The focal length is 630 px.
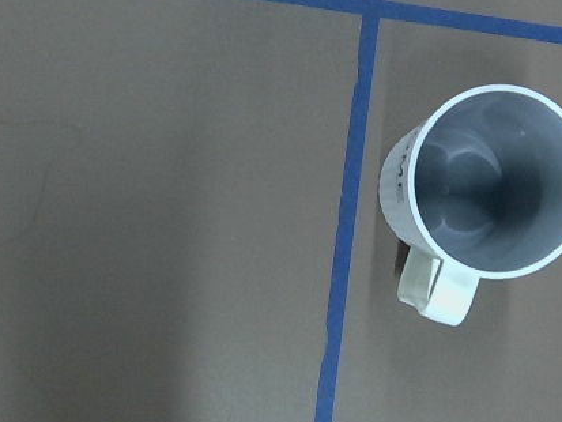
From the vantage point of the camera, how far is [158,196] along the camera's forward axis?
0.360 m

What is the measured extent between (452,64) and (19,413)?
1.024 feet

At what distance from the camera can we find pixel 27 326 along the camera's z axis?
0.360 m

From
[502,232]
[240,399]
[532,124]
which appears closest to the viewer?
[532,124]

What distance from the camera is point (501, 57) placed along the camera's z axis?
1.181 feet

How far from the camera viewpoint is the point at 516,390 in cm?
36.1

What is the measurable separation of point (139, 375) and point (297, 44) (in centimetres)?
20.6

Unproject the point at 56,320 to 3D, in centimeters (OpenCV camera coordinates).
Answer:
(-12.3, 6.0, 36.0)

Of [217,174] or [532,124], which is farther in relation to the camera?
[217,174]

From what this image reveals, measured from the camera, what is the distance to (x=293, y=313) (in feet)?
1.182

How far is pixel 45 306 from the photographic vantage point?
0.360 metres

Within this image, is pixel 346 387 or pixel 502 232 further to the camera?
pixel 346 387

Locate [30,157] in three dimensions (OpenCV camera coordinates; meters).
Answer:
(-0.136, -0.029, 0.359)

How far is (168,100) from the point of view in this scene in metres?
0.359

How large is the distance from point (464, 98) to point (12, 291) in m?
0.261

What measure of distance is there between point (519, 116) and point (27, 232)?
0.875ft

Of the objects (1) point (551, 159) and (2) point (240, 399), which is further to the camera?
(2) point (240, 399)

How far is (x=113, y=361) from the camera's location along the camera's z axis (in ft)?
1.182

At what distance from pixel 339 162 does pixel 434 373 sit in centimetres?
13.5

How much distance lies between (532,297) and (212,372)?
191mm

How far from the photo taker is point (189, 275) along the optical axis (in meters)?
0.360

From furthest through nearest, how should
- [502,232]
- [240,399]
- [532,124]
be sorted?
[240,399] → [502,232] → [532,124]

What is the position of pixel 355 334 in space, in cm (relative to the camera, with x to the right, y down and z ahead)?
(4.3, 7.1, 36.1)
